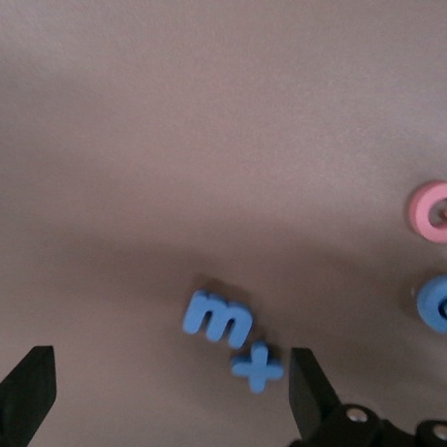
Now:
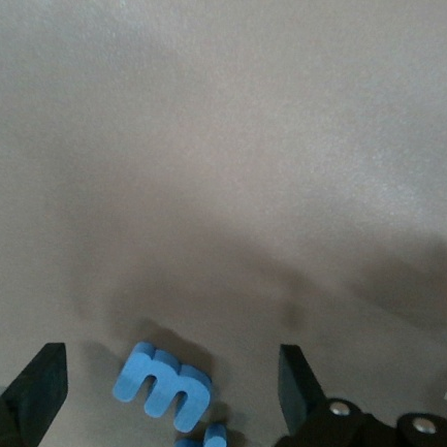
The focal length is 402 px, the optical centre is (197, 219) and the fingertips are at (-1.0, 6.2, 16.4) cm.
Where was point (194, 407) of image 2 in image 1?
[242, 328]
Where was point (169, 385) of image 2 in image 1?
[223, 315]
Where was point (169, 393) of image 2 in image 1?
[224, 321]
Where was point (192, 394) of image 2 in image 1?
[239, 319]
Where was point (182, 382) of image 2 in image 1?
[231, 312]
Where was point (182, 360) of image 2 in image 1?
[228, 298]
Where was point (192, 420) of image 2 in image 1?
[241, 339]
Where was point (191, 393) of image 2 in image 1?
[238, 318]
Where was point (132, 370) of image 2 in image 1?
[195, 309]
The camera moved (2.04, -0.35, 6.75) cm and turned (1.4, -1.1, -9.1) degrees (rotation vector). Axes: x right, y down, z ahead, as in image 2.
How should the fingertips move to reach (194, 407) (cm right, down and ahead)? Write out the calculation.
Match in image 1: (242, 328)
Lens distortion: small
Without the rotation = (242, 328) rotated by (-1.4, 1.1, 9.1) degrees = (231, 345)
Parallax in y = 345 - 407 = -62 px
Pixels from centre = 345 - 219 = 126 px
Depth = (focal length * move down - pixels from centre * move ahead) / parallax = (402 * (-0.35) - 126 * 6.75) / (-62) = (-140.7 - 850.5) / (-62) = -991.2 / (-62) = 16.0 cm
Right of the camera = (x - centre x) * depth / focal length = (194 - 197) * 16.0 / 402 = -0.1 cm
Down from the camera = (y - centre y) * depth / focal length = (407 - 219) * 16.0 / 402 = 7.5 cm
From the fingertips = (right, down, depth) - fingertips = (-0.1, 7.5, 16.0) - (-1.0, 6.2, 16.4) = (0.9, 1.3, -0.4) cm
Is that point where the fingertips would close? maybe
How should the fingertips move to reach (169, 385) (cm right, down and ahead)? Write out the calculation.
Match in image 1: (223, 315)
Lens distortion: small
Without the rotation = (223, 315) rotated by (-1.4, 1.1, 9.1) degrees = (214, 329)
Parallax in y = 329 - 385 = -56 px
Pixels from centre = 329 - 219 = 110 px
Depth = (focal length * move down - pixels from centre * move ahead) / parallax = (402 * (-0.35) - 110 * 6.75) / (-56) = (-140.7 - 742.5) / (-56) = -883.2 / (-56) = 15.8 cm
Right of the camera = (x - centre x) * depth / focal length = (169 - 197) * 15.8 / 402 = -1.1 cm
Down from the camera = (y - centre y) * depth / focal length = (385 - 219) * 15.8 / 402 = 6.5 cm
From the fingertips = (right, down, depth) - fingertips = (-1.1, 6.5, 15.8) - (-1.0, 6.2, 16.4) = (-0.1, 0.3, -0.6) cm
Is that point where the fingertips would close? yes
